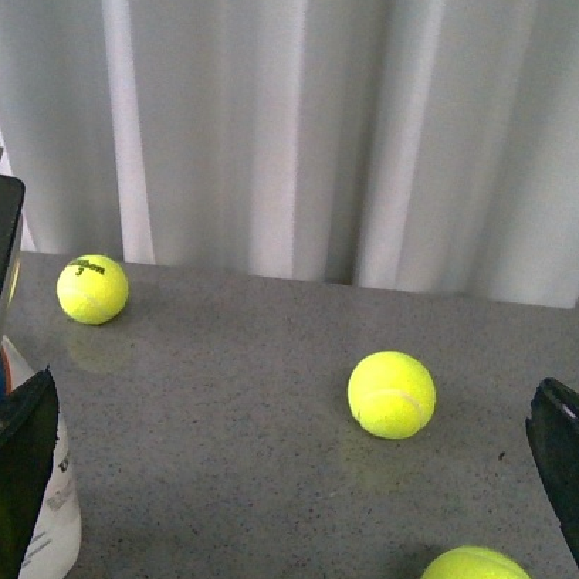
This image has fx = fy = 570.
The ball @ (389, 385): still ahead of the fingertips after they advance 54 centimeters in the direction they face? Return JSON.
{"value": false}
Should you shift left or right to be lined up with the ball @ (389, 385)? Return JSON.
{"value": "right"}
